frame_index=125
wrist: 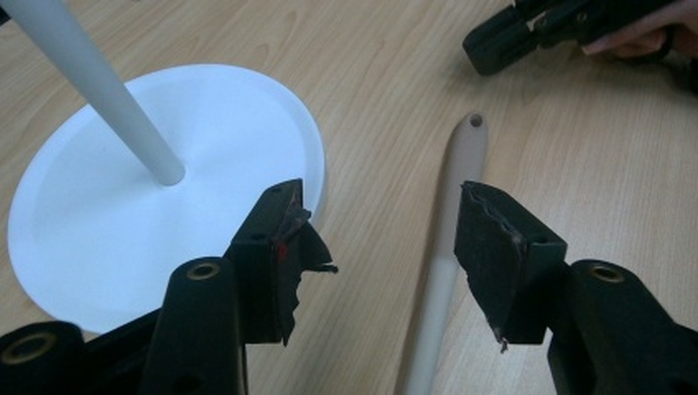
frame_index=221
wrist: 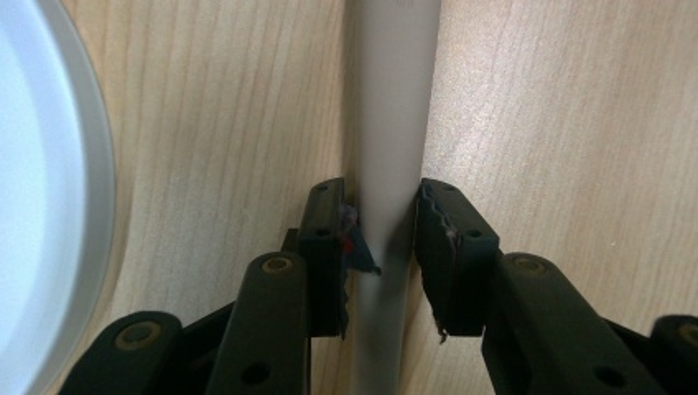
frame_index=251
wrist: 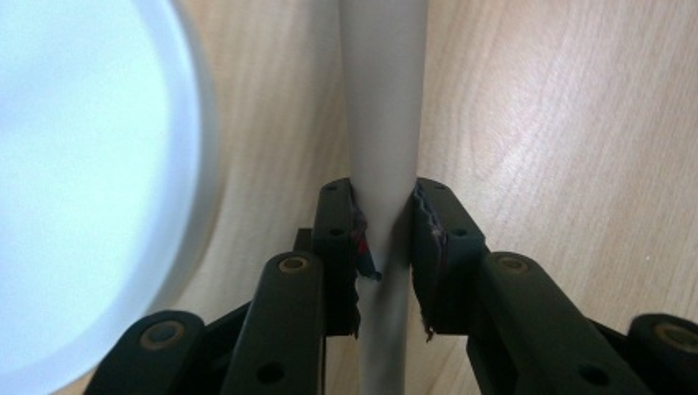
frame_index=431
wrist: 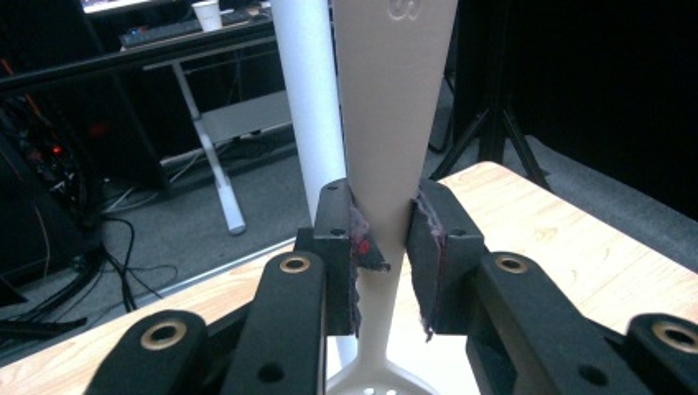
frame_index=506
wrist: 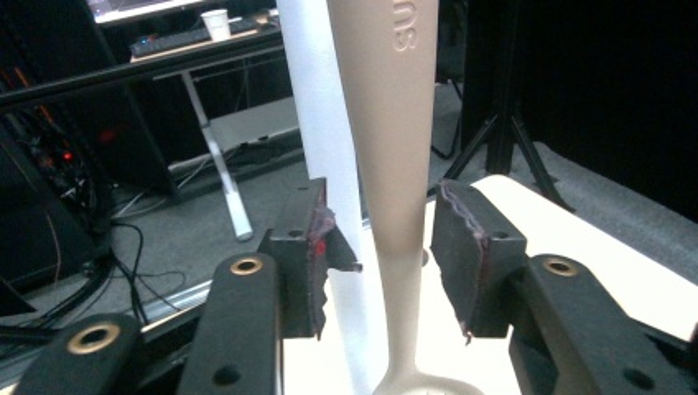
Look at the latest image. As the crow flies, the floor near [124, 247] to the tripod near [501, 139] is 166.4 centimeters.
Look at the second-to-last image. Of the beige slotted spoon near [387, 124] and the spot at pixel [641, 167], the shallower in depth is the beige slotted spoon near [387, 124].
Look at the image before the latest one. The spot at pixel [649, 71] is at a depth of 114.9 centimeters.
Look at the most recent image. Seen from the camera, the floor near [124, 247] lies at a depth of 147.5 centimeters.
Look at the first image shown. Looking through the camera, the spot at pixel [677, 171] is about 24.3 centimeters away.
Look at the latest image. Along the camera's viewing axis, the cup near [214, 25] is 115.0 centimeters out.
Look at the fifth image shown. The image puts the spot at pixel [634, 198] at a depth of 142.2 centimeters.
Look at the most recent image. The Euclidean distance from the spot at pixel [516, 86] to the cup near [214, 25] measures 112.7 centimeters.
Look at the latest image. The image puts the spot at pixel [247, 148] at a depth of 205.3 centimeters.
